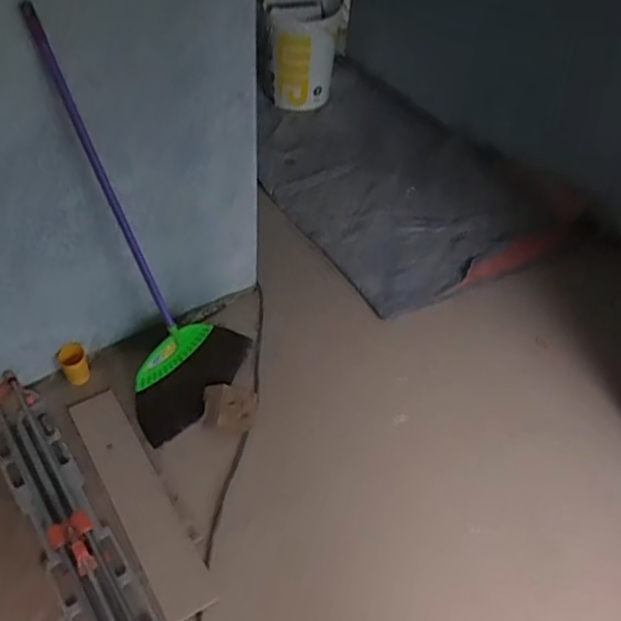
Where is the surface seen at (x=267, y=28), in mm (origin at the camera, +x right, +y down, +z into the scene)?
(-156, -1021, 2371)

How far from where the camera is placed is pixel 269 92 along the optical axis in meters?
2.627

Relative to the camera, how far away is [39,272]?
4.628ft

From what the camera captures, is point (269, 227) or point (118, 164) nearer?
point (118, 164)

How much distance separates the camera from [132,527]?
1365 millimetres

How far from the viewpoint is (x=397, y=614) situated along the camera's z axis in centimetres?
150.0

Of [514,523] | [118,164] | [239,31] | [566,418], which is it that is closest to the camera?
[239,31]

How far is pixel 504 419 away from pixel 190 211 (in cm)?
98.1

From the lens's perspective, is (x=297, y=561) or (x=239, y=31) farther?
(x=297, y=561)

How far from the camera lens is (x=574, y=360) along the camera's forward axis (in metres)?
1.952

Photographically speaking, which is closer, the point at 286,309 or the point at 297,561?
the point at 297,561

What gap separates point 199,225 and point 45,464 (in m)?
0.672

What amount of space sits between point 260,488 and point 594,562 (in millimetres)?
783

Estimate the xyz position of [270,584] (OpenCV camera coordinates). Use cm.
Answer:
(-8.9, 60.7, 145.6)

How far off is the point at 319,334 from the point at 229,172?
506 mm

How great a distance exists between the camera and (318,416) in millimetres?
1668

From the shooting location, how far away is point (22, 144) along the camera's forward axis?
1223 mm

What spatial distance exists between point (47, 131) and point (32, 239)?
25.3cm

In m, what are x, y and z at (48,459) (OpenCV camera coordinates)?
(-0.579, 0.328, 1.427)

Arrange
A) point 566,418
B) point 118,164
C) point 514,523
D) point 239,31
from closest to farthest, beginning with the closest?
point 239,31 < point 118,164 < point 514,523 < point 566,418

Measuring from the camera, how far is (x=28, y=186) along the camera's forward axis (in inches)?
50.54

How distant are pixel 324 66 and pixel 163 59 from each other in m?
1.021

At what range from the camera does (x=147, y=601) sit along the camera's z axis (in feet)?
4.235
